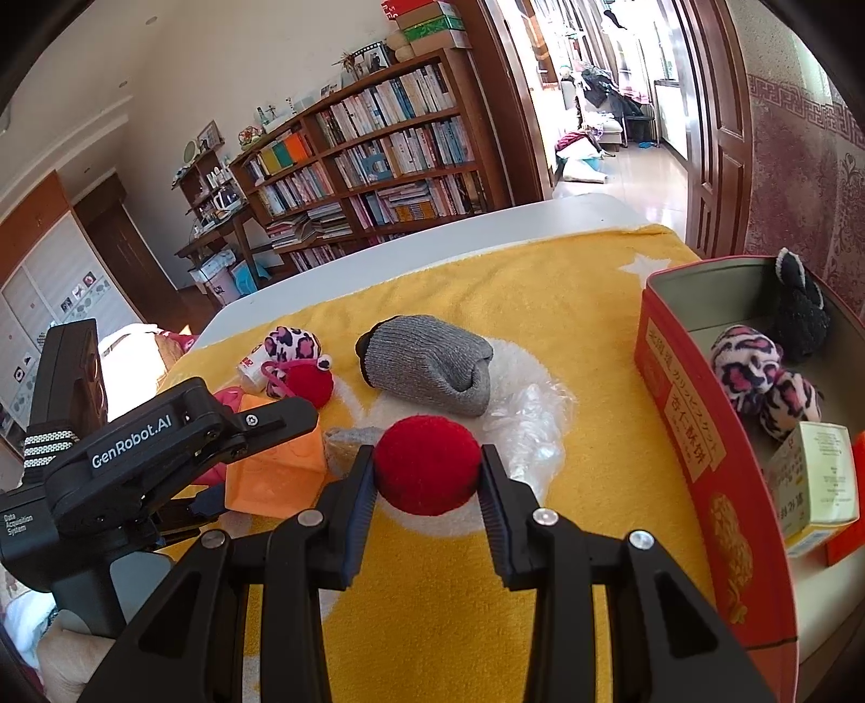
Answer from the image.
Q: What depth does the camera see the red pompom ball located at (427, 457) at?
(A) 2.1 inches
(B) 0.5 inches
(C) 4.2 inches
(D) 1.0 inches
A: (C)
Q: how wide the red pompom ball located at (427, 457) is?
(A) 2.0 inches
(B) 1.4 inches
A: (B)
